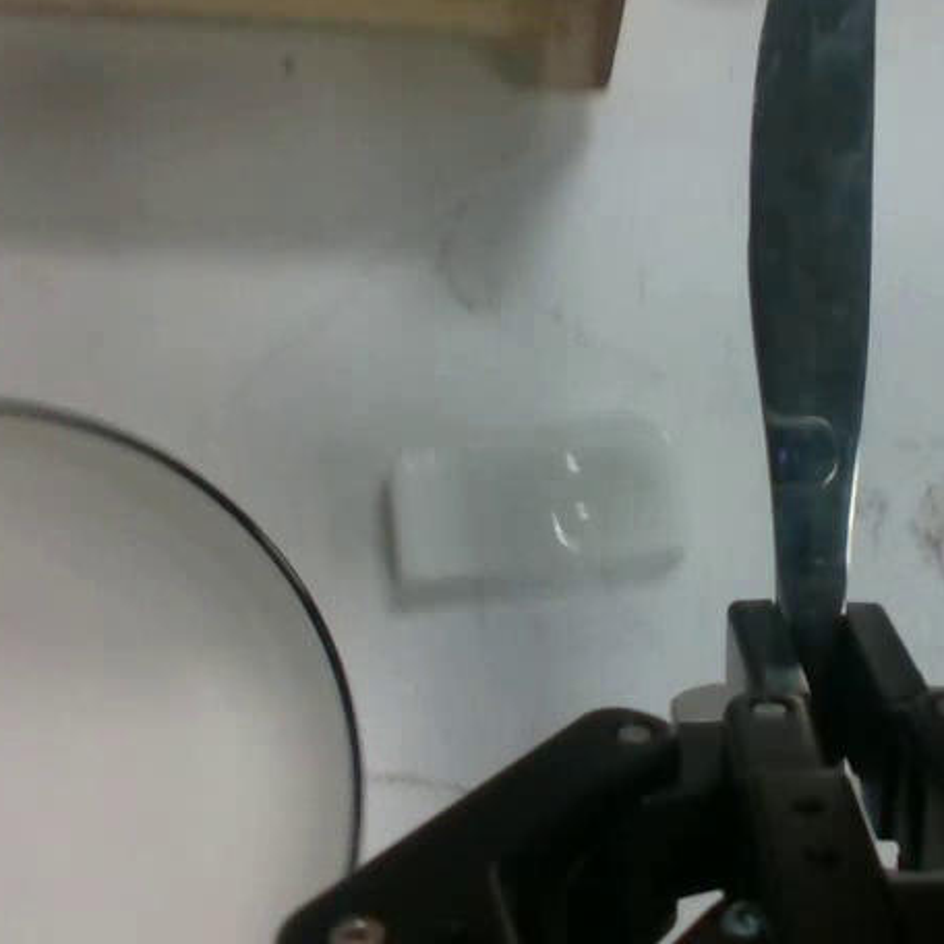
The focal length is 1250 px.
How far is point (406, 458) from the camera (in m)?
0.303
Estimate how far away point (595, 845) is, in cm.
12.3
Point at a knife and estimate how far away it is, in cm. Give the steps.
Position in the image: (810, 230)
Endpoints: (752, 314), (868, 316)
Size in pixels = √((868 - 752)² + (316 - 314)²) = 116 px
Physical size ≈ 1.6 cm
Distance = focal length × physical size / size in pixels = 1250 × 1.6 / 116 = 17.2 cm
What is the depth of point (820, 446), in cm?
17.8
